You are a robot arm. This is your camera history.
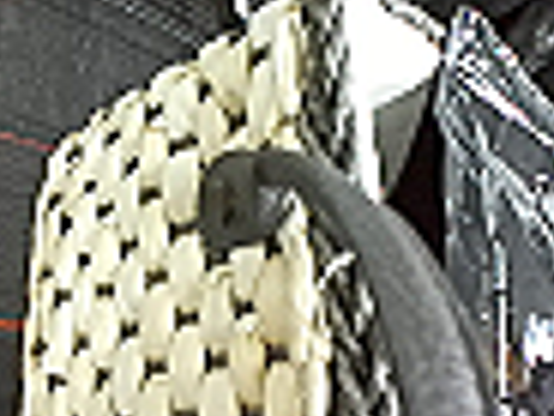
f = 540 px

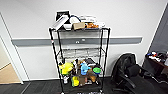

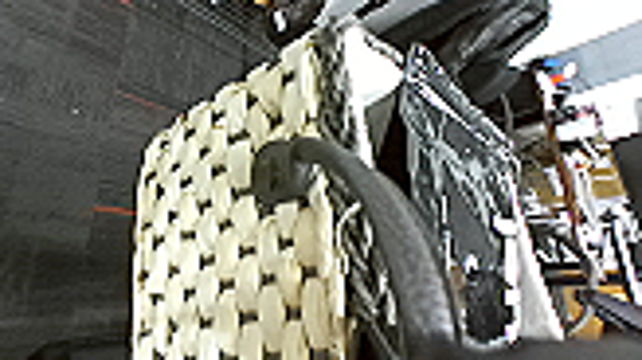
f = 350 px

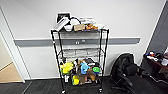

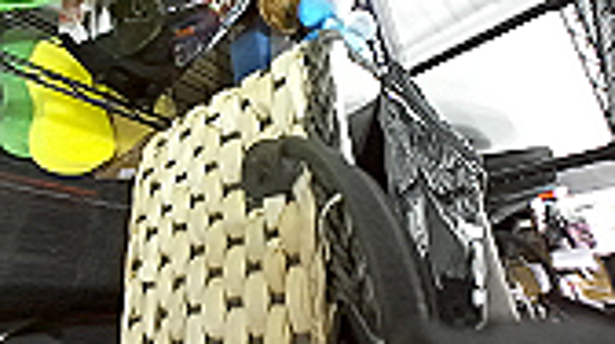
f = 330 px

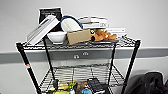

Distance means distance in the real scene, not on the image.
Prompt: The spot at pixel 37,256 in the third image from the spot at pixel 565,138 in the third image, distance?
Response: ~80.0 in

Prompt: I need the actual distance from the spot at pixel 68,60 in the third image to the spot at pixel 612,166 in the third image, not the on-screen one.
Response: ~99.8 in

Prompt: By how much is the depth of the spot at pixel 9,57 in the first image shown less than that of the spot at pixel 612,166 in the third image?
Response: 38.5 in

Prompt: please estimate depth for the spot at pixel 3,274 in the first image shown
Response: ~34.6 in

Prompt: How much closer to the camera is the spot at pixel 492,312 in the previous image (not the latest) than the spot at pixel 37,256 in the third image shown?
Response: 14.5 in

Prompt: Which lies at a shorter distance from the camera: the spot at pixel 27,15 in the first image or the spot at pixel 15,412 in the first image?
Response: the spot at pixel 15,412 in the first image

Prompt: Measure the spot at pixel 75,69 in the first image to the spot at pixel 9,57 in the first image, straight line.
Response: ~5.0 in

